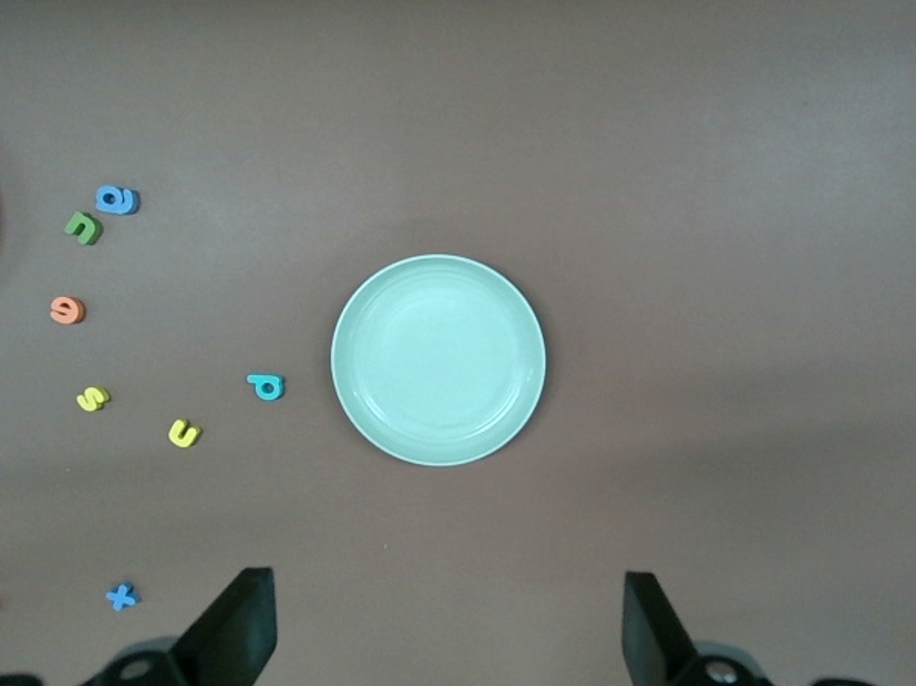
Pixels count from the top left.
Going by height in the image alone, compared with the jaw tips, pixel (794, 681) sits lower.
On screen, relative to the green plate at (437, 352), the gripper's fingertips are lower.
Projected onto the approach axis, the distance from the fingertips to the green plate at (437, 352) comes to 41.4cm.
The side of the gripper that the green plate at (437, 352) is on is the left.
